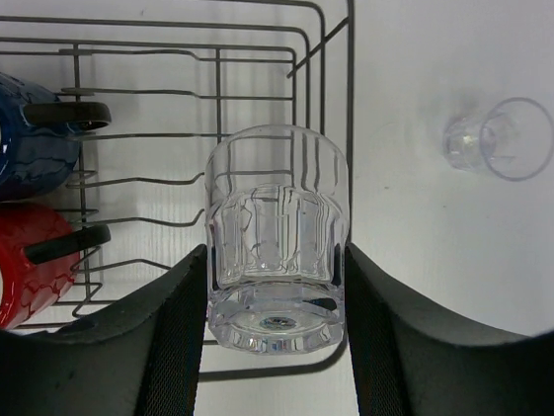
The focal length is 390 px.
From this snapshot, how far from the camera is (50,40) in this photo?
0.308 m

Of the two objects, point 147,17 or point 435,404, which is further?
point 147,17

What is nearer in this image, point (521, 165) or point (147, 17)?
point (147, 17)

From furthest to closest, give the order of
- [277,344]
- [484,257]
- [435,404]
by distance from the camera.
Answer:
[484,257] → [277,344] → [435,404]

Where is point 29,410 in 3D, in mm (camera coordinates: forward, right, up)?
(49, -32, -26)

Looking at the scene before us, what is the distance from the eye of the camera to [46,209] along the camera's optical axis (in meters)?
0.291

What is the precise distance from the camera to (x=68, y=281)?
296 millimetres

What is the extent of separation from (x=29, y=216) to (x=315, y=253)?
0.221 m

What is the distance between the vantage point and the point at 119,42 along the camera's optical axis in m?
0.314

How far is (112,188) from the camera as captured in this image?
0.328m

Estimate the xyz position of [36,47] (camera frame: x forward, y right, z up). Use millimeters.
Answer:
(309, -195, 130)

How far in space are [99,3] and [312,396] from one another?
0.394m

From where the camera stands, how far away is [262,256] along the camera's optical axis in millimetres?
138

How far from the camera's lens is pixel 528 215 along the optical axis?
371mm

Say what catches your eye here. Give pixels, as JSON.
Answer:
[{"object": "black wire dish rack", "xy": [350, 115]}, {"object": "ribbed clear tumbler", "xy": [276, 232]}]

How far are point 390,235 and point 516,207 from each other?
0.425 feet

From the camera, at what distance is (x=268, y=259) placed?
0.452 ft

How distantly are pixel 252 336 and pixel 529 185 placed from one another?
1.140 feet
